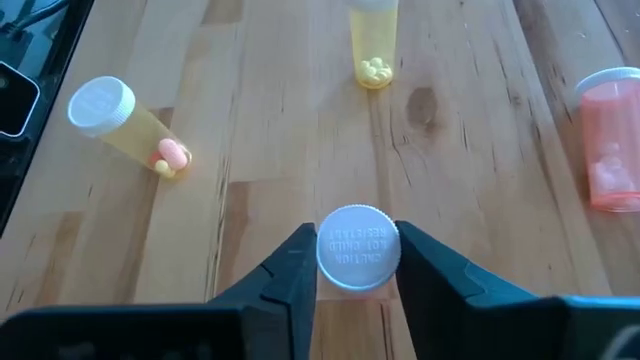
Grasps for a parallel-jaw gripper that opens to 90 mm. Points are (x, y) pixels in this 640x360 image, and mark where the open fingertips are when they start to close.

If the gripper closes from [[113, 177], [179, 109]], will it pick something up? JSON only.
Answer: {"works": true}

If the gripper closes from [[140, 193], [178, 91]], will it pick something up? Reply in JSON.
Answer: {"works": true}

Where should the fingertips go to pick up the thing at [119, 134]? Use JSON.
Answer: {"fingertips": [[105, 175], [176, 103]]}

